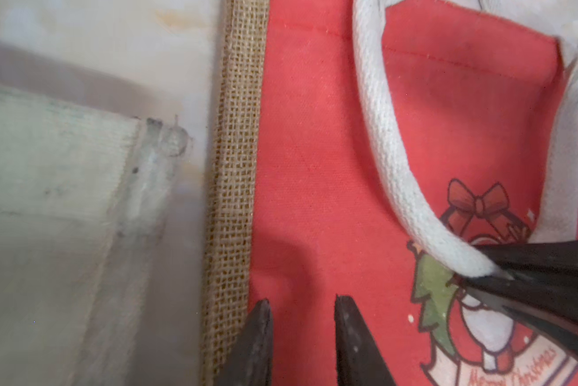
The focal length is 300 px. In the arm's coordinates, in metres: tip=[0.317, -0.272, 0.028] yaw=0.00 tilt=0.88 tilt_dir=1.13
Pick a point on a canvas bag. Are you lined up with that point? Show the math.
Canvas bag: at (479, 77)
Where the gripper would land, going straight down: (289, 313)
Offset right in the image ~ 0.105 m
Offset up in the image ~ 0.103 m
Image right, in the arm's axes = (cos(yaw), sin(yaw)) = (cos(0.00), sin(0.00)) = (1.000, 0.000)
Image up, in the arm's axes = (-sin(yaw), cos(yaw)) = (0.000, 1.000)
Move = offset right * image right + offset up * image up = 0.105 * (1.000, 0.000) + 0.103 * (0.000, 1.000) = (0.105, 0.103) m
New position = tip + move = (0.317, -0.272) + (0.105, 0.103) = (0.422, -0.169) m
Distance to move = sqrt(0.105**2 + 0.103**2) = 0.147 m
Lined up (within 0.02 m)? 0.147 >= 0.02, so no
